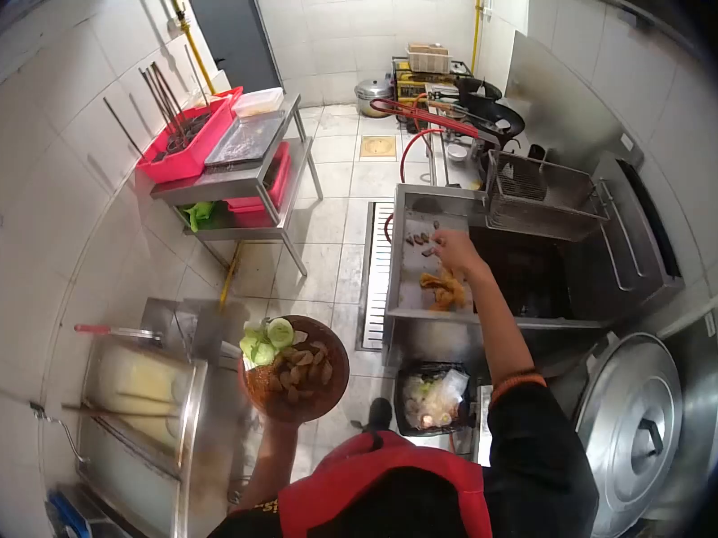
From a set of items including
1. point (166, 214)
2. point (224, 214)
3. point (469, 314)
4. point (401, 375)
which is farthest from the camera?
point (224, 214)

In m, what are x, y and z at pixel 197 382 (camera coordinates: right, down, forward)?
(-0.419, 0.301, 0.592)

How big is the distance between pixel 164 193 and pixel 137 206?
0.145m

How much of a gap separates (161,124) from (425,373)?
5.349ft

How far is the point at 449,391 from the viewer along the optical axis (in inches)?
35.66

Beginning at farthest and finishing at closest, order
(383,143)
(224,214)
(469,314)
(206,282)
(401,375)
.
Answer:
(383,143), (206,282), (224,214), (401,375), (469,314)

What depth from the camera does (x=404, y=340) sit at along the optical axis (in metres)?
1.021

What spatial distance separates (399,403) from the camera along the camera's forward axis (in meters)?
0.978

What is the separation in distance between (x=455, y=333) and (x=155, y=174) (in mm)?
1386

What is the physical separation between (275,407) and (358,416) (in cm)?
102.8

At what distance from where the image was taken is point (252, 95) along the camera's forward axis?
116.2 centimetres

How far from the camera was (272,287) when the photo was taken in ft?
5.397

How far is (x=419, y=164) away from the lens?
6.636 feet

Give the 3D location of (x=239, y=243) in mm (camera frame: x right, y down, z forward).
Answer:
(-803, -175, 1734)

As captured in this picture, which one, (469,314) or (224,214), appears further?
(224,214)

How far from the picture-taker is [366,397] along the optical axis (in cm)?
129.1

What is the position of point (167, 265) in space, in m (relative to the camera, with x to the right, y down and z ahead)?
(-0.958, -0.019, 1.155)

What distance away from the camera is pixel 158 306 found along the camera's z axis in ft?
2.476

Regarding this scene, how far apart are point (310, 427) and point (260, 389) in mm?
1044

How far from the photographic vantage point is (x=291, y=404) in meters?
0.369

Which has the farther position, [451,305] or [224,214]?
[224,214]

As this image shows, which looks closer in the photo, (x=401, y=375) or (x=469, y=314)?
(x=469, y=314)

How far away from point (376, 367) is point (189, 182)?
1272 mm
